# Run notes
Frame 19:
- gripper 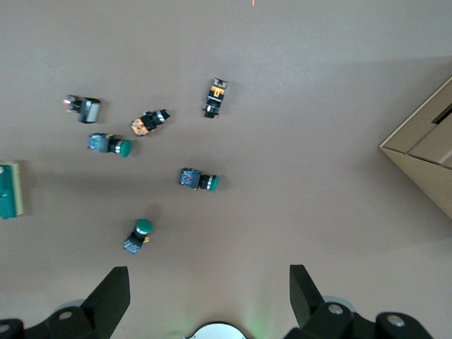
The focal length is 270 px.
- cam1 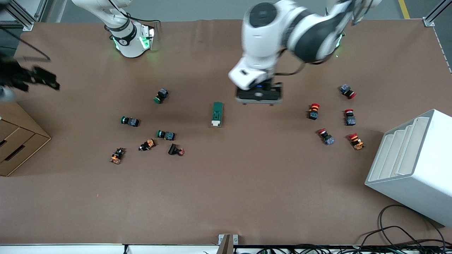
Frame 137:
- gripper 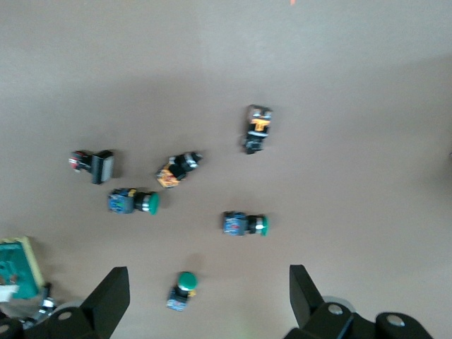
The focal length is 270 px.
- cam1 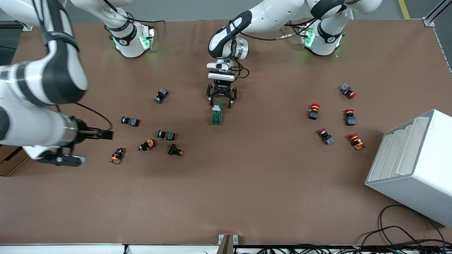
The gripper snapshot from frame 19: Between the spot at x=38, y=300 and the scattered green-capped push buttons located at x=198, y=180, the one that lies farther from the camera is the spot at x=38, y=300.
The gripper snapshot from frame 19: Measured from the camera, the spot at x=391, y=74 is 0.54 metres away.
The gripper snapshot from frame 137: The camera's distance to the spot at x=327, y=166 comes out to 0.48 metres.
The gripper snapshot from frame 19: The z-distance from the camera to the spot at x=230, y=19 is 0.52 metres.
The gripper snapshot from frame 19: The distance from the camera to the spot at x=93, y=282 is 0.68 metres.
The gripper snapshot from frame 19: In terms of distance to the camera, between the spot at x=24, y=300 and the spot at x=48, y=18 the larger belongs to the spot at x=24, y=300.
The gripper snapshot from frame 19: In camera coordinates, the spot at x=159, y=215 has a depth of 0.63 metres.
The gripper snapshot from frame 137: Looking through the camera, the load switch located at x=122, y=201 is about 0.46 metres away.
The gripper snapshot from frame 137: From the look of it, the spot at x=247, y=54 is 0.41 metres from the camera.
